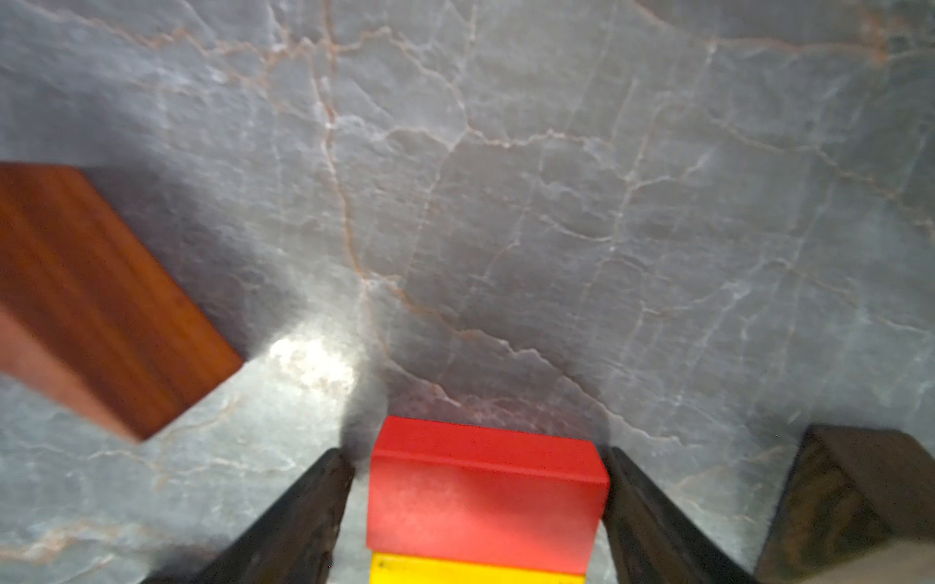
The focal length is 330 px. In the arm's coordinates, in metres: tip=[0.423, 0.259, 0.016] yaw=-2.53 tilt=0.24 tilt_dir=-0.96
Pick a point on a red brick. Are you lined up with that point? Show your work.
Red brick: at (485, 495)
Where the gripper would land: (469, 473)
Error right in the image ≈ 0.004 m
Error up in the image ≈ 0.006 m, after correcting for the viewing angle (in raw pixels, the point is below the landing spot)
Image right, in the arm's axes = (cos(yaw), sin(yaw)) = (cos(-2.53), sin(-2.53)) = (-0.819, -0.574)
Image up, in the arm's axes = (-sin(yaw), cos(yaw)) = (0.574, -0.819)
Move = error right * image right + error up * image up = 0.004 * (-0.819, -0.574) + 0.006 * (0.574, -0.819) = (0.000, -0.007) m
Goal = tip + move = (0.423, 0.259) + (0.000, -0.007) = (0.423, 0.252) m
Distance to move = sqrt(0.000^2 + (-0.007)^2) = 0.007 m
Lined up (within 0.02 m)? 0.007 < 0.02, so yes
